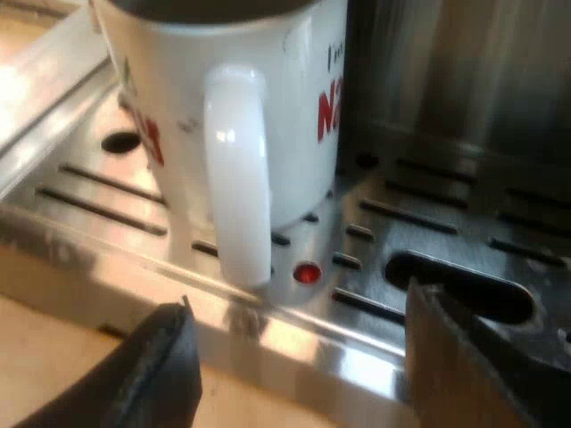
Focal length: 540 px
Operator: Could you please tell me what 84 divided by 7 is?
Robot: It is 12.
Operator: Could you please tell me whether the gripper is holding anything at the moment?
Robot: No, the gripper's dark fingers appear to be open and not holding anything.
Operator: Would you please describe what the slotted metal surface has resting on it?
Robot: A white mug with red lettering is resting on the slotted metal surface.
Operator: Between the spot at pixel (402,259) and the spot at pixel (213,152), which is further from where the shot was taken?
Robot: the spot at pixel (402,259)
Operator: Depth of the spot at pixel (91,220) from the viewer (cm)?
Robot: roughly 23.3 cm
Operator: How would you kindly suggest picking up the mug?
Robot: Grasp it gently by its handle and keep it upright in case there is liquid inside.
Operator: I'm wondering how far the slotted steel drip tray at (429,236) is from the spot at pixel (454,30). Give it in cm.
Robot: roughly 8.2 cm
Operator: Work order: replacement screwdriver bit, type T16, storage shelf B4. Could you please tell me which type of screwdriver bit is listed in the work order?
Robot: The work order lists a type T16 screwdriver bit.
